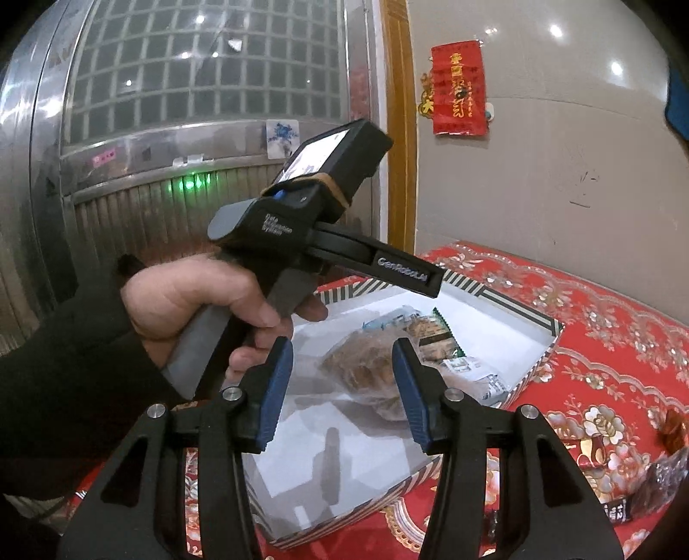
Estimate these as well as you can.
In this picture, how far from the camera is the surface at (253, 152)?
454 millimetres
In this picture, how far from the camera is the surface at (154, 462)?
44 millimetres
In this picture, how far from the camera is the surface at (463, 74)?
473 millimetres
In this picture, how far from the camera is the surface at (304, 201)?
127 millimetres
